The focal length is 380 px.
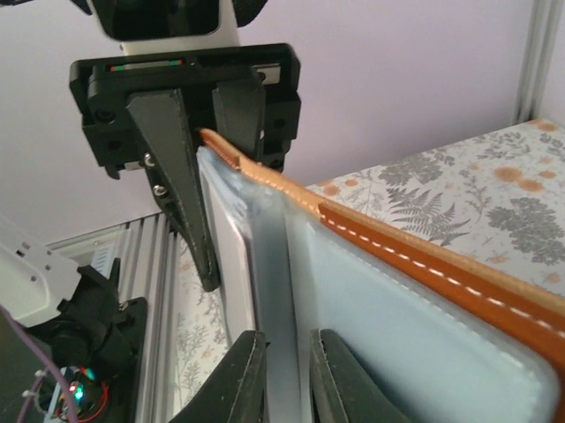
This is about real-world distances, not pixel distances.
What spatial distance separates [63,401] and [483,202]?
0.619 metres

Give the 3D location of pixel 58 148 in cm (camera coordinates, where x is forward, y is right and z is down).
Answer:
(62.7, -37.0, -10.4)

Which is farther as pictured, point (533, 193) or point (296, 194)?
point (533, 193)

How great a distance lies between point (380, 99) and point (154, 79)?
580 millimetres

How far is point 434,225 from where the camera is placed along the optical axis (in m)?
0.558

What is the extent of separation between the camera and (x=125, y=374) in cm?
47.0

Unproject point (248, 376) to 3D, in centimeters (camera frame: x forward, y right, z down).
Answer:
(6.9, -0.6, 3.0)

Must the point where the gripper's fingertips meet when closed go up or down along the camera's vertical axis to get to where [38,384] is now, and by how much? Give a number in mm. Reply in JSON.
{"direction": "down", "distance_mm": 192}

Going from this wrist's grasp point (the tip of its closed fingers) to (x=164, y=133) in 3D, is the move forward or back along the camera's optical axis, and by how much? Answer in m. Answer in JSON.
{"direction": "forward", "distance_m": 0.053}

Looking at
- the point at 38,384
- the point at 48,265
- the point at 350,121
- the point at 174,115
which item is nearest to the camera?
the point at 174,115

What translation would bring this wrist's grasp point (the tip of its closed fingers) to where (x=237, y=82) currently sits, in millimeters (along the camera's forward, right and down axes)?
(66, -22, -90)

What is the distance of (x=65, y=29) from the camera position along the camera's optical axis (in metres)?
0.525

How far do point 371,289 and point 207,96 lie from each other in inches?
4.90

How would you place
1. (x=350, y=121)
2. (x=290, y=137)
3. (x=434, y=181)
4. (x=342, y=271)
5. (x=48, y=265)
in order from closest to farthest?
(x=342, y=271) < (x=290, y=137) < (x=48, y=265) < (x=434, y=181) < (x=350, y=121)

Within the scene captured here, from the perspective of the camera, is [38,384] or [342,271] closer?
[342,271]

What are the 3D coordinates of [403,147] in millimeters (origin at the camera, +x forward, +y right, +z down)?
(739, 236, -125)

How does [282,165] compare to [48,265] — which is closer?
[282,165]

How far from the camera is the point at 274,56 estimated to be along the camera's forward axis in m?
0.178

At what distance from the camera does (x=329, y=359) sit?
75 mm

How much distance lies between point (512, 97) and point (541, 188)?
0.779 ft

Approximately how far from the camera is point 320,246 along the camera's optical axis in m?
0.079

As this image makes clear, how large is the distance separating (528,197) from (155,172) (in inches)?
22.39

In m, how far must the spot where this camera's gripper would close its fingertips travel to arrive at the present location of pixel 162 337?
0.479

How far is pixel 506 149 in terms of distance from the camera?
650mm

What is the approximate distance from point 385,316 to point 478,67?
73.0 centimetres

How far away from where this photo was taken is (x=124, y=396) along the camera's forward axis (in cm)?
44.9

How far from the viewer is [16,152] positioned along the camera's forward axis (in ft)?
2.028
